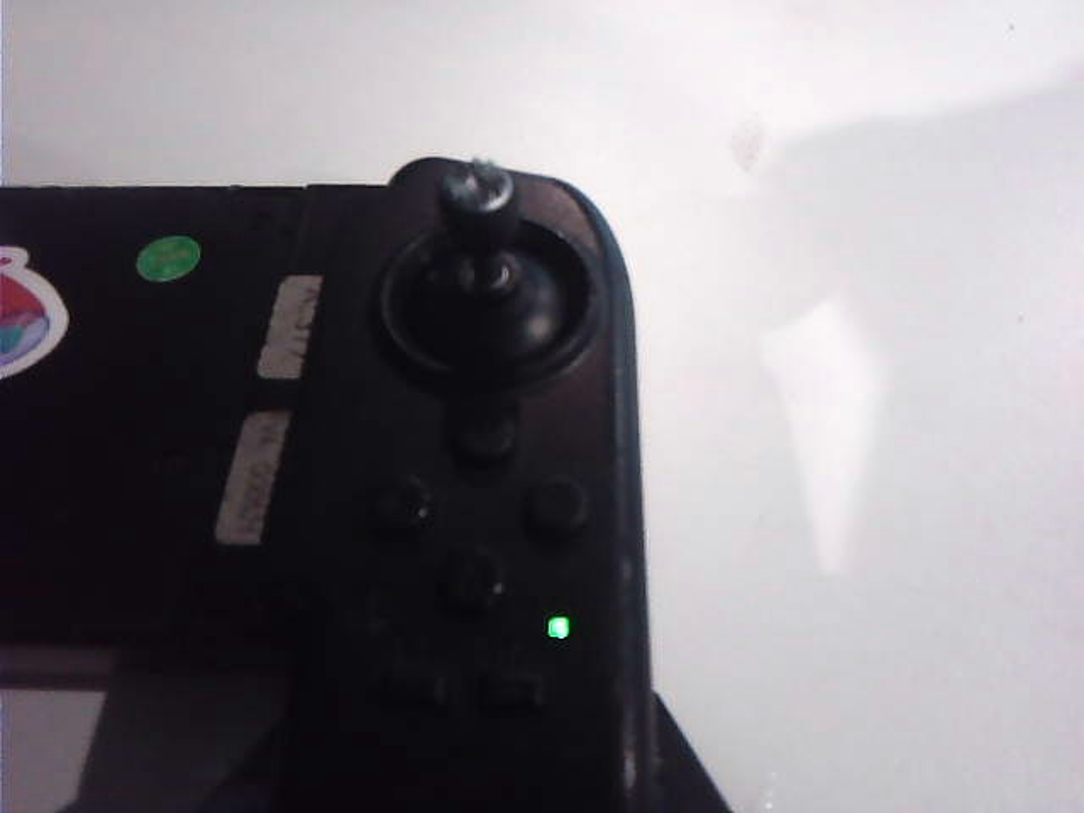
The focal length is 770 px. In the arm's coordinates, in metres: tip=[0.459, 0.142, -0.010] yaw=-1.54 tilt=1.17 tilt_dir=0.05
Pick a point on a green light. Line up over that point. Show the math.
Green light: at (558, 629)
Where the gripper would land: (479, 703)
Error right in the picture ≈ 0.010 m
Error up in the picture ≈ 0.003 m
Picture right, in the arm's axes = (cos(yaw), sin(yaw)) = (cos(-1.54), sin(-1.54)) = (0.031, -1.000)
Picture up, in the arm's axes = (-sin(yaw), cos(yaw)) = (1.000, 0.031)
Move = error right × picture right + error up × picture up = 0.010 × (0.031, -1.000) + 0.003 × (1.000, 0.031) = (0.003, -0.010) m
Goal = tip + move = (0.459, 0.142) + (0.003, -0.010) = (0.462, 0.132) m
Length of the move = √(0.003² + (-0.010)²) = 0.010 m
Lined up before the move (within 0.02 m)? 0.010 < 0.02, so yes
